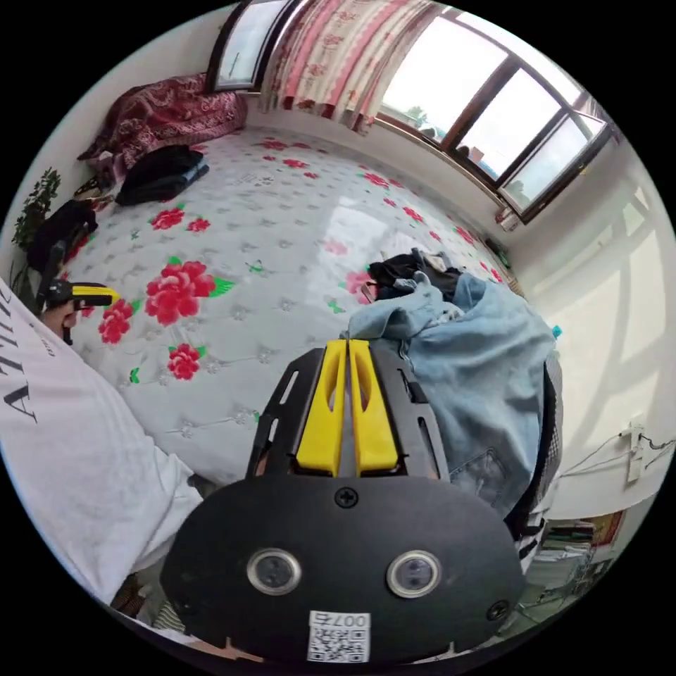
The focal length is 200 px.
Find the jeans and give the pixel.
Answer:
(479, 366)

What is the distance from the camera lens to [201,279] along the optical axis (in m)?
0.488

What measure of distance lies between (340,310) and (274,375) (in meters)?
0.280

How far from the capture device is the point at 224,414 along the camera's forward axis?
393 millimetres

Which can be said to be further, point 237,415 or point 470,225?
point 470,225

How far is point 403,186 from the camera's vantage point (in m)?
1.355

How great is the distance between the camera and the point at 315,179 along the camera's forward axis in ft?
3.025

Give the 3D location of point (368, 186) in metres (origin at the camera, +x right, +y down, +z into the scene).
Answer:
(0.199, -1.094, 1.103)

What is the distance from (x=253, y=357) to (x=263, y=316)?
118 millimetres

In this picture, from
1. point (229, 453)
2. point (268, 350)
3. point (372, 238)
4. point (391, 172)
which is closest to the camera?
point (229, 453)

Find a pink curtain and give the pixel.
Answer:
(345, 63)

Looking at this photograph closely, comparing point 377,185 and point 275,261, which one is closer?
point 275,261

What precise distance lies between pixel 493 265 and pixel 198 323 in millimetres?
2230

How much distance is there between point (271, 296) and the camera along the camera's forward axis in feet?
1.782

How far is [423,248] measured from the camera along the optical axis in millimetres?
972

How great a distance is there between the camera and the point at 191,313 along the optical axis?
445 millimetres

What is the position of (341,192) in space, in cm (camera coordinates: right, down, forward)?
(0.8, -86.3, 93.1)

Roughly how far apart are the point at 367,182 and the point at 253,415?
1559 millimetres

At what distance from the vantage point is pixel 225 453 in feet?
1.189
